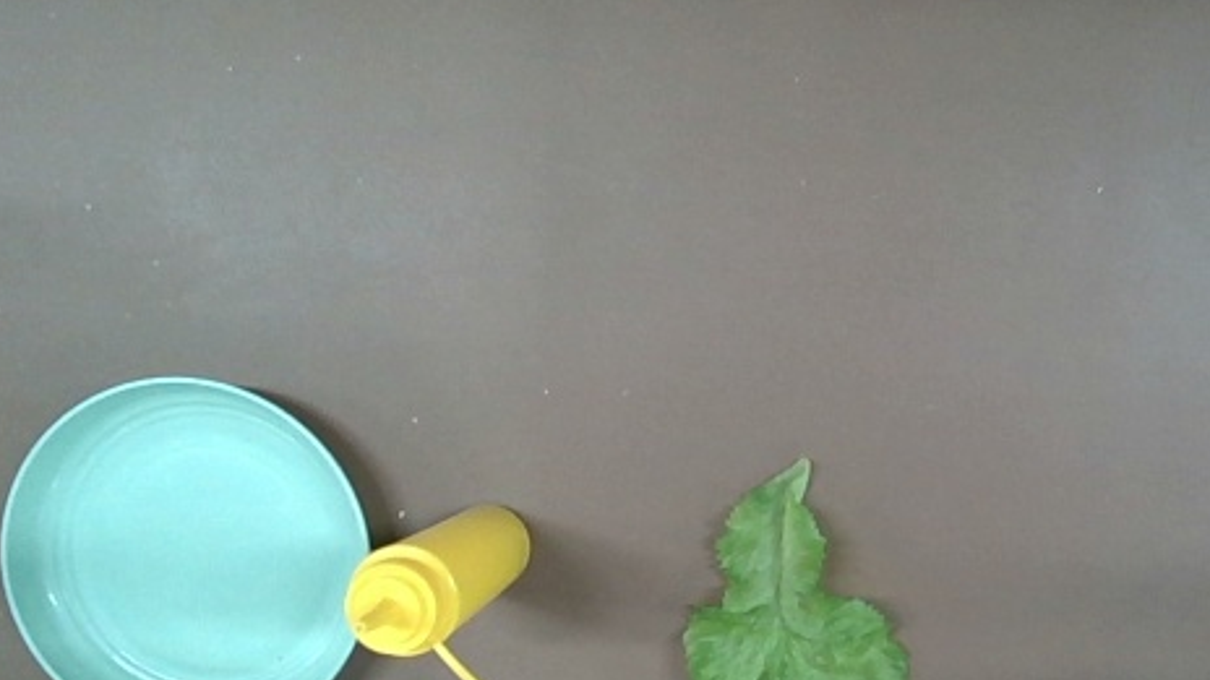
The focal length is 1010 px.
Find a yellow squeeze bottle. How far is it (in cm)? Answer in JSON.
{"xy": [428, 582], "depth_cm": 41.2}
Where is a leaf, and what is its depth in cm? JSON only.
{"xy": [794, 665], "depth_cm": 55.4}
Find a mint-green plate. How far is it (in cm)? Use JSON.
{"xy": [186, 538], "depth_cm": 55.3}
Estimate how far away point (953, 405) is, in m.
0.55
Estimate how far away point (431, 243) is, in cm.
54.3
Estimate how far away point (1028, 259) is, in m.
0.54
